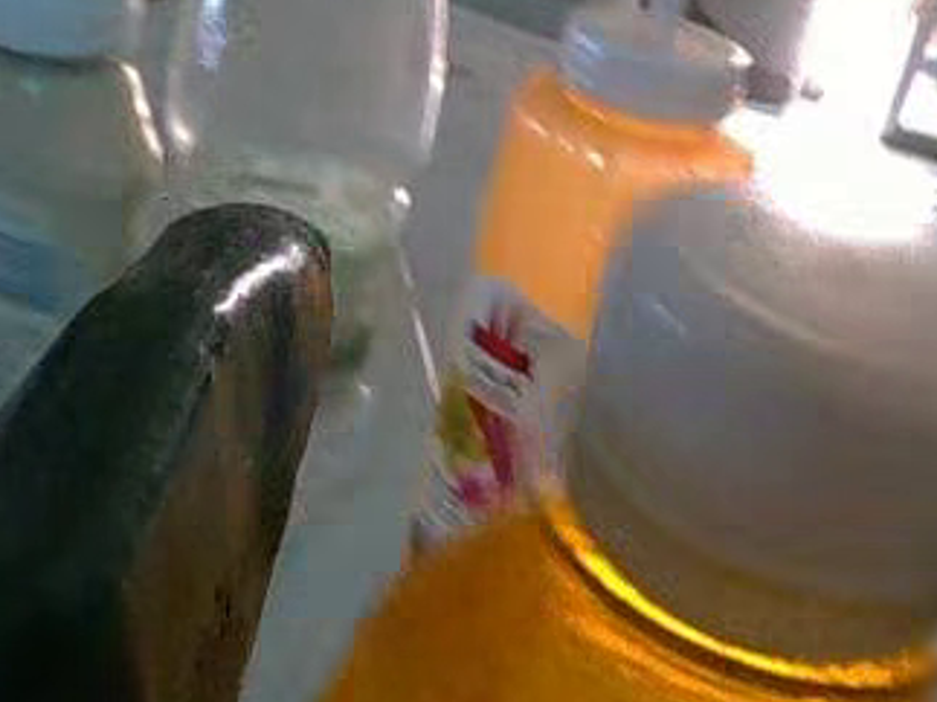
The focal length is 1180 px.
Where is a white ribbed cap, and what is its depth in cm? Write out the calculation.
Pixel: (671, 71)
Endpoints: (564, 44), (741, 89)
Size in pixels = √((741 − 564)² + (89 − 44)²) = 183 px
Physical size ≈ 3.5 cm
Distance from the camera = focal length × physical size ÷ size in pixels = 1180 × 3.5 ÷ 183 = 22.6 cm
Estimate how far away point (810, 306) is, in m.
0.069
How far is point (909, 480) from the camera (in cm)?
6.7
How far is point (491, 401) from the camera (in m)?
0.238
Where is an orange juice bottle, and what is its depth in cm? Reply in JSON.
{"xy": [607, 129], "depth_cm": 22.0}
